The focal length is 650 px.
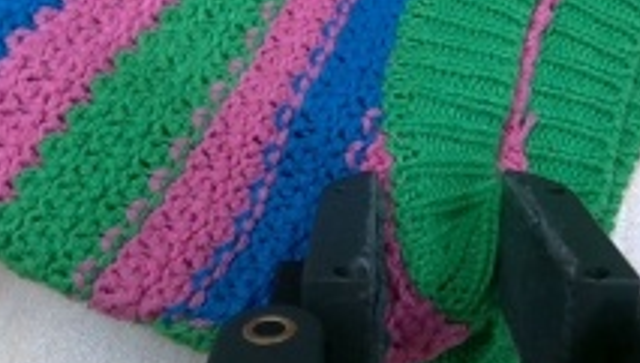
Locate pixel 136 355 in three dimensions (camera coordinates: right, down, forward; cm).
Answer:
(-3.2, 3.1, 11.9)

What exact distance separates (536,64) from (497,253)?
0.115 feet

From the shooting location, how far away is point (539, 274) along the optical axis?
0.077 metres

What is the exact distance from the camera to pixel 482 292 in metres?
0.093

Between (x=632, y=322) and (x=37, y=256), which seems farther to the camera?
(x=37, y=256)

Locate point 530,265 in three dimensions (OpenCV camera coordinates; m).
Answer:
(0.027, 0.011, 0.080)

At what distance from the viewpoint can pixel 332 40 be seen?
0.339ft

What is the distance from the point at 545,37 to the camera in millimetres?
111

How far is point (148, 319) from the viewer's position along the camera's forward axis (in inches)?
3.66

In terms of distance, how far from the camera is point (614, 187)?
0.364 ft

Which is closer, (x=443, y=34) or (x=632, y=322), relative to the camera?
(x=632, y=322)

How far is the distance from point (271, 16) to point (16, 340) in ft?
0.241

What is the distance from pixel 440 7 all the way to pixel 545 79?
21 millimetres

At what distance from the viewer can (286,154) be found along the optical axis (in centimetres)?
9.8

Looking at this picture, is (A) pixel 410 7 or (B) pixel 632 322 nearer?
(B) pixel 632 322

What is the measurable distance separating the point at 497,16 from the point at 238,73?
0.146 ft

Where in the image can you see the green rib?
(449, 232)

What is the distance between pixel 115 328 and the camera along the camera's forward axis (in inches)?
4.75
